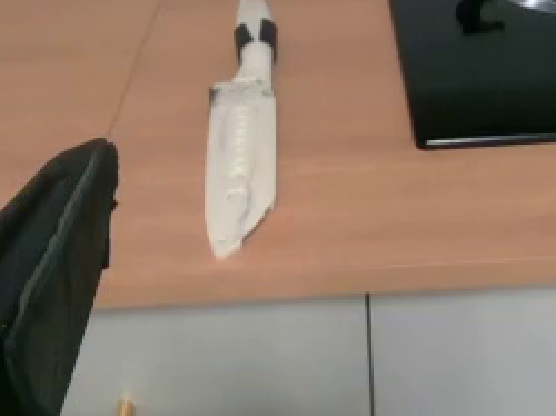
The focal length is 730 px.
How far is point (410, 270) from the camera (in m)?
0.38
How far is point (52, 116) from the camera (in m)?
0.47
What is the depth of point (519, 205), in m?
0.40
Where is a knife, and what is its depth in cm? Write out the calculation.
Position in the image: (239, 127)
Edges: (208, 127), (275, 128)
Span in the image = √((275 − 208)² + (128 − 127)²) = 67 px
Actual span ≈ 4.3 cm
Depth = focal length × actual span ÷ span in the image = 730 × 4.3 ÷ 67 = 46.9 cm
